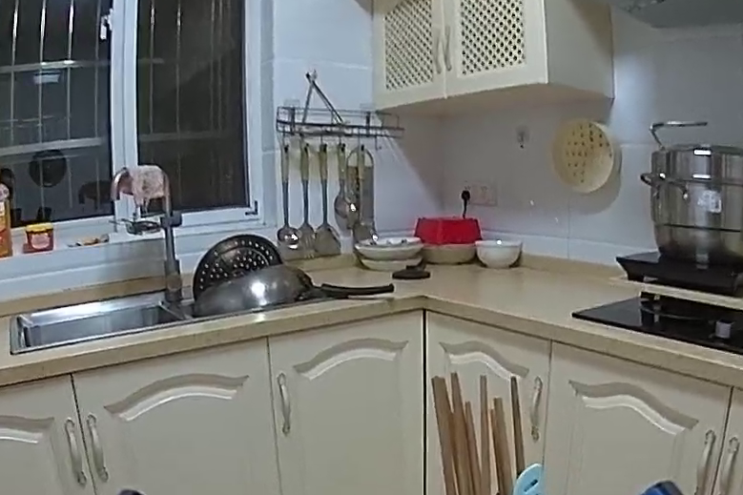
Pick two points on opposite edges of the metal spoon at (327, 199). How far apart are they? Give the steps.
Actual span ≈ 37.0 cm
Edge pixels: (327, 146), (327, 256)
Apparent span = 256 − 146 = 110 px
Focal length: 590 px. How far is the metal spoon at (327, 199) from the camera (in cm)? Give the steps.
Depth = focal length × actual span / apparent span = 590 × 37.0 / 110 = 198.5 cm
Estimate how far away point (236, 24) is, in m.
1.699
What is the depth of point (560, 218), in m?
1.796
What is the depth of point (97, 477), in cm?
106.0
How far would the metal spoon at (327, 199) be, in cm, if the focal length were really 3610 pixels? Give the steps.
Depth = focal length × actual span / apparent span = 3610 × 37.0 / 110 = 1214.3 cm
